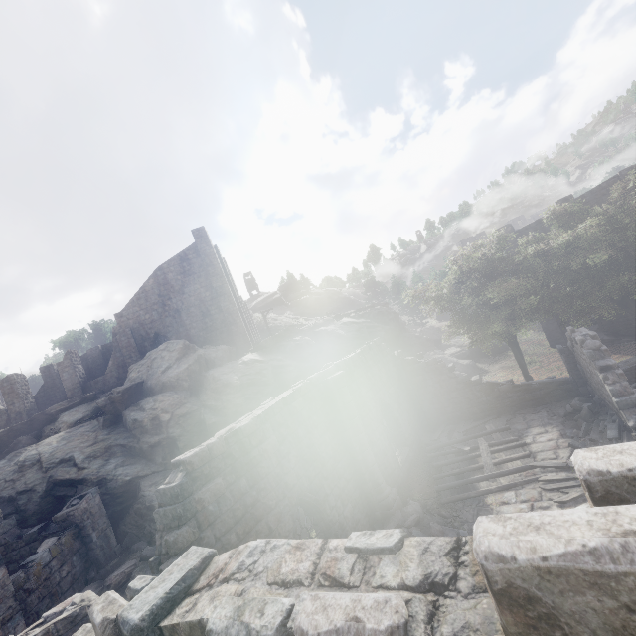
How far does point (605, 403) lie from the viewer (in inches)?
552

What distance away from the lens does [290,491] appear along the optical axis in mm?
9336

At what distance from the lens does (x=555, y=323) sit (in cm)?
2978

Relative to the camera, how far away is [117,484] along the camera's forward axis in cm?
1814

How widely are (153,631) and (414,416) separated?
19.4 m

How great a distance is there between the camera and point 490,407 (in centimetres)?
1909

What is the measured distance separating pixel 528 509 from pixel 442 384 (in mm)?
9600

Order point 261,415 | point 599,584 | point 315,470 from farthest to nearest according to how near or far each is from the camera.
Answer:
point 315,470 > point 261,415 > point 599,584

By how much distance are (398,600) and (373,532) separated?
609 mm

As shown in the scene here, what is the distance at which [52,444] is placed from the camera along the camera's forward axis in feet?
66.8

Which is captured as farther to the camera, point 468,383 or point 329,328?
point 329,328

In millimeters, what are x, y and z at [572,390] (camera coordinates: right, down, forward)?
(13752, 3887, 17156)

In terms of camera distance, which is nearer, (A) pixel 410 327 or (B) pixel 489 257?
(B) pixel 489 257

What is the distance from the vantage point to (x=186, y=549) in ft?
21.5

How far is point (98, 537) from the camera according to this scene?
15.2 meters

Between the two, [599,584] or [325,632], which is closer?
[599,584]

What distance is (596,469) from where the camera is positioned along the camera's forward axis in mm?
1478

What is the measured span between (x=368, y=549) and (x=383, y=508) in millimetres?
12005

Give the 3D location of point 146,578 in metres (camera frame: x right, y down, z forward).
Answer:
(-1.95, 2.97, 3.62)

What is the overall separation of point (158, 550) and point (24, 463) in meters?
19.8

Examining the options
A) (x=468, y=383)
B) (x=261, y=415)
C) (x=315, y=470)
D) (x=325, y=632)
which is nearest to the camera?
(x=325, y=632)

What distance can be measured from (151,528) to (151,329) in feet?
55.9

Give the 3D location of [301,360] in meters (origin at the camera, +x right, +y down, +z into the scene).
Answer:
(-1.34, 3.45, 25.97)
